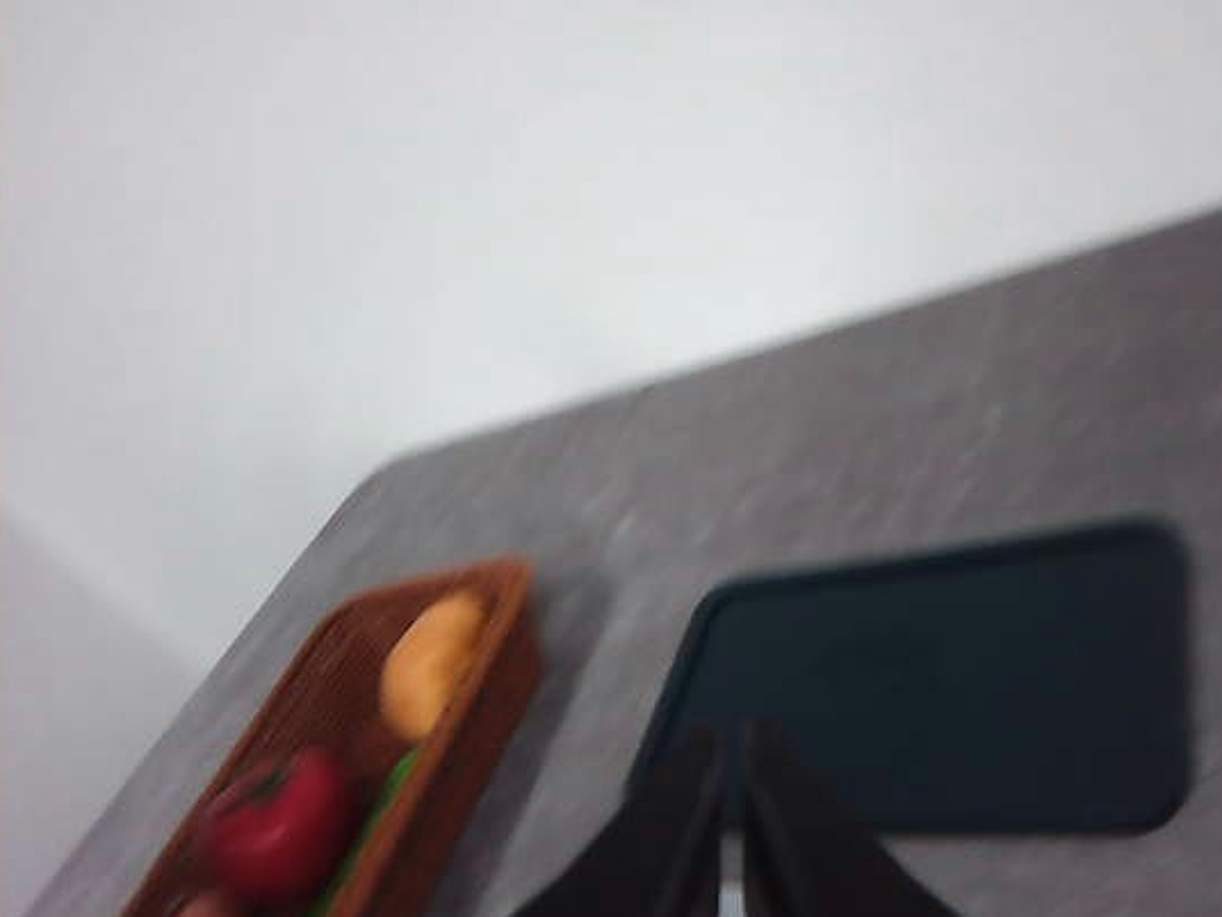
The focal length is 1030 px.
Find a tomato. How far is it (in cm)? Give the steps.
Location: (277, 831)
Edge pixels: (257, 770), (304, 894)
Apparent size = √((304 - 257)² + (894 - 770)²) = 133 px
True size ≈ 7.5 cm
Distance from the camera = focal length · true size / apparent size = 1030 · 7.5 / 133 = 58.1 cm
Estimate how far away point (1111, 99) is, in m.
0.63
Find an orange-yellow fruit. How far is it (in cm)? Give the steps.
Location: (427, 664)
Edge pixels: (389, 723), (474, 596)
Apparent size = √((474 - 389)² + (723 - 596)²) = 153 px
True size ≈ 8.9 cm
Distance from the camera = focal length · true size / apparent size = 1030 · 8.9 / 153 = 59.9 cm
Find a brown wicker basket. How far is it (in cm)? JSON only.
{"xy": [327, 694], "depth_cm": 68.5}
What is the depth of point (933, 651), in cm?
49.0
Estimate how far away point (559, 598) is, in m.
0.70
